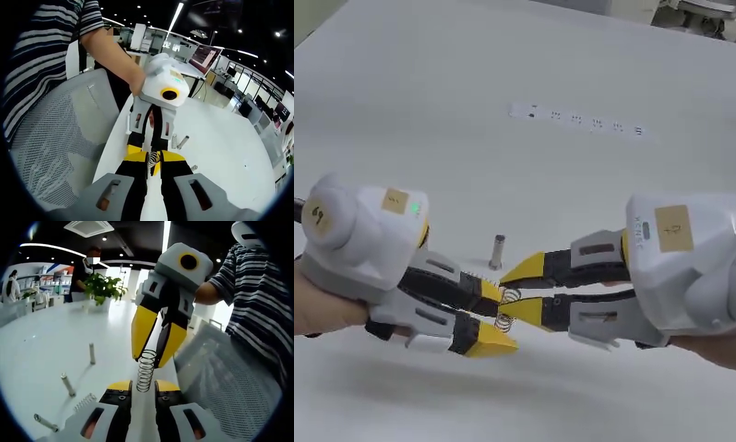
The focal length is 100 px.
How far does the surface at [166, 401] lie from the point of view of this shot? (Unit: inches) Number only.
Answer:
2.6
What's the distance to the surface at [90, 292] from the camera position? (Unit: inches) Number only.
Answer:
25.6
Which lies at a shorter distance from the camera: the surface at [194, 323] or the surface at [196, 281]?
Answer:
surface at [196, 281]
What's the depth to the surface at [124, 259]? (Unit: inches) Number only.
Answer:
138.6
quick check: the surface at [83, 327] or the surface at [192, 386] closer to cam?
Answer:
surface at [192, 386]
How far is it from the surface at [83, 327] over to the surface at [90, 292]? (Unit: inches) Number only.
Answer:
17.2
